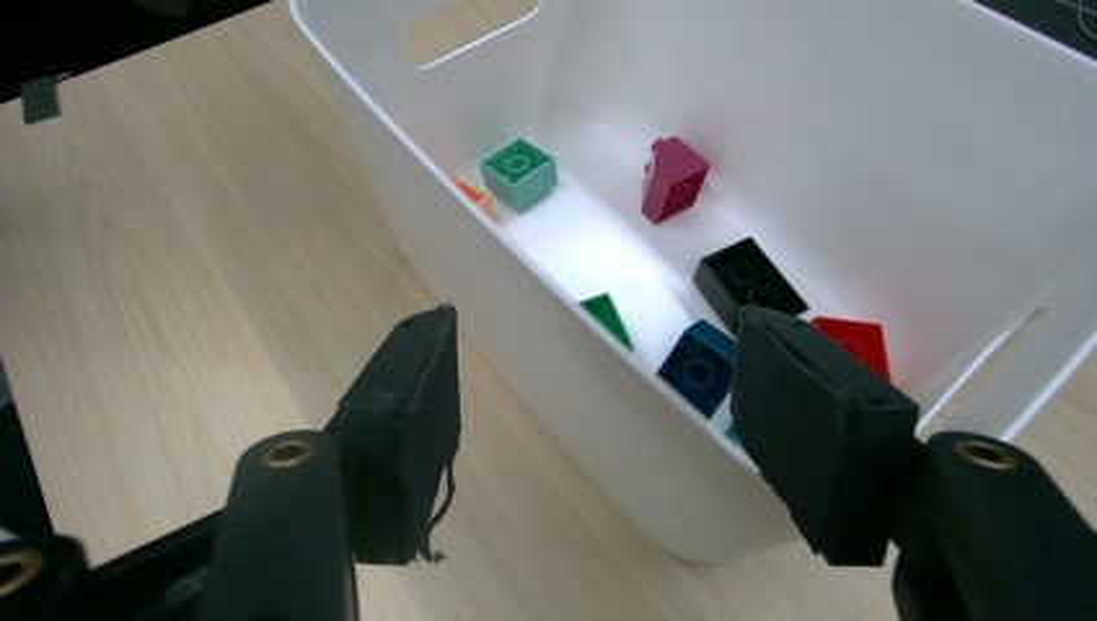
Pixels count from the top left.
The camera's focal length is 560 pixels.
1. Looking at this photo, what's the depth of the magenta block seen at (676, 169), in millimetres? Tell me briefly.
The magenta block seen at (676, 169) sits 304mm from the camera.
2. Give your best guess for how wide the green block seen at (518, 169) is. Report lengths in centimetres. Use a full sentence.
To grasp the green block seen at (518, 169), the gripper must open about 3.9cm.
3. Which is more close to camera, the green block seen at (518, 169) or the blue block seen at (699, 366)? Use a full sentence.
Comparing how far the green block seen at (518, 169) and the blue block seen at (699, 366) are from the camera, the nearer is the blue block.
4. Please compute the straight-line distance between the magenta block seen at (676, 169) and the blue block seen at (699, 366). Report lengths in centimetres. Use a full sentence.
The actual distance between the magenta block seen at (676, 169) and the blue block seen at (699, 366) is close to 11.1cm.
